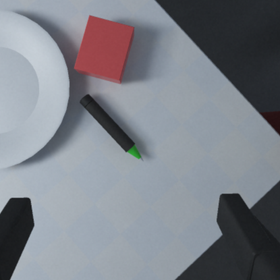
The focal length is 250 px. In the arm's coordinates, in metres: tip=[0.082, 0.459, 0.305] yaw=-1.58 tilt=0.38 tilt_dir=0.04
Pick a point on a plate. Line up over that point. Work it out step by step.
Plate: pixel (0, 89)
Where the gripper would land: (129, 149)
Offset right in the image ~ -0.161 m
Offset up in the image ~ 0.078 m
Image right, in the arm's axes = (cos(yaw), sin(yaw)) = (cos(-1.58), sin(-1.58)) = (-0.009, -1.000)
Image up, in the arm's axes = (-sin(yaw), cos(yaw)) = (1.000, -0.009)
Move = offset right * image right + offset up * image up = -0.161 * (-0.009, -1.000) + 0.078 * (1.000, -0.009) = (0.079, 0.160) m
Target = tip + move = (0.082, 0.459) + (0.079, 0.160) = (0.161, 0.619) m
Distance to move = sqrt(0.079**2 + 0.160**2) = 0.178 m
Lined up to begin with (within 0.02 m)? 0.178 >= 0.02, so no
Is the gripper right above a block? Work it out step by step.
Block: pixel (104, 49)
Where the gripper would land: (129, 149)
Offset right in the image ~ -0.027 m
Offset up in the image ~ 0.119 m
Image right, in the arm's axes = (cos(yaw), sin(yaw)) = (cos(-1.58), sin(-1.58)) = (-0.009, -1.000)
Image up, in the arm's axes = (-sin(yaw), cos(yaw)) = (1.000, -0.009)
Move = offset right * image right + offset up * image up = -0.027 * (-0.009, -1.000) + 0.119 * (1.000, -0.009) = (0.119, 0.026) m
Target = tip + move = (0.082, 0.459) + (0.119, 0.026) = (0.201, 0.485) m
Distance to move = sqrt(0.119**2 + 0.026**2) = 0.122 m
Lined up (within 0.02 m)? 0.122 >= 0.02, so no
